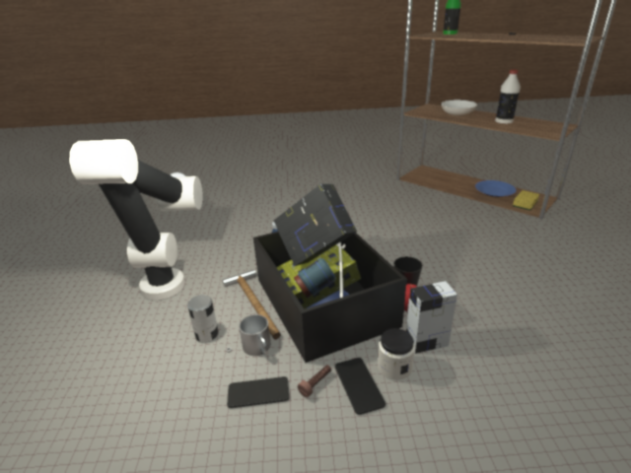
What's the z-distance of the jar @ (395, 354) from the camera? 0.988 meters
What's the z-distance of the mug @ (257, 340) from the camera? 1.093 meters
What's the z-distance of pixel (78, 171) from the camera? 1.003 meters
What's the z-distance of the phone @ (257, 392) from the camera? 1.006 meters
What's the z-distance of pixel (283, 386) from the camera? 1.019 meters
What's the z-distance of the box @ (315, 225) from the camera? 1.169 meters
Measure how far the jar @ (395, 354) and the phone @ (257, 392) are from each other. 0.342 meters
